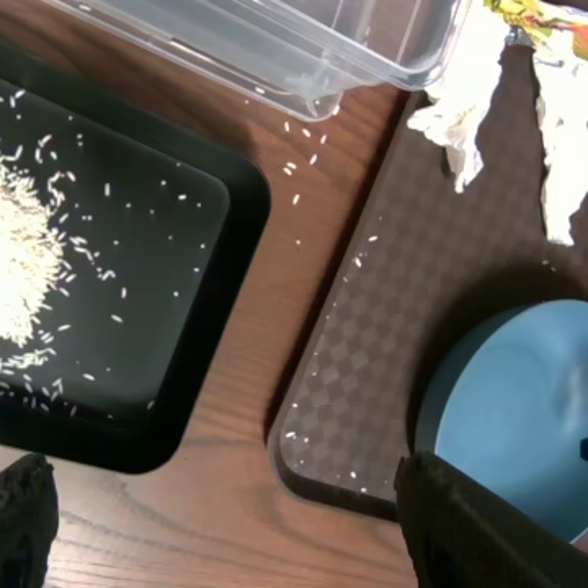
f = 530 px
> To find the black tray at 173,242 in a copy of this photo rotated 180 degrees, should you look on the right or left?
right
> If you cut the picture in two and binned the half with the part of the blue dish at 536,386, which half, left or right, did you bin?
right
